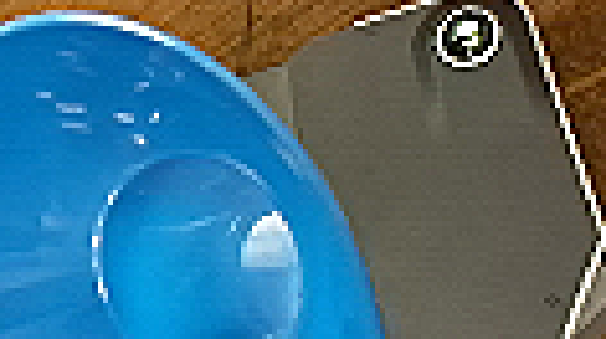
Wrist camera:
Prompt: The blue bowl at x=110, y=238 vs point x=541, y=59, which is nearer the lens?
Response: The blue bowl at x=110, y=238.

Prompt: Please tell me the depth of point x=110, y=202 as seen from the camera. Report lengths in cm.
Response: 17.6 cm.

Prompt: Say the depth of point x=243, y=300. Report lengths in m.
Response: 0.171 m.

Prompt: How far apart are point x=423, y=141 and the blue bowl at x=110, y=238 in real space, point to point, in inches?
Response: 12.4 in.

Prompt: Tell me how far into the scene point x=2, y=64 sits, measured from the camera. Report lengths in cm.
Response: 13.3 cm.

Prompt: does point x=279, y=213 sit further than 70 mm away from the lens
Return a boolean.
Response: True

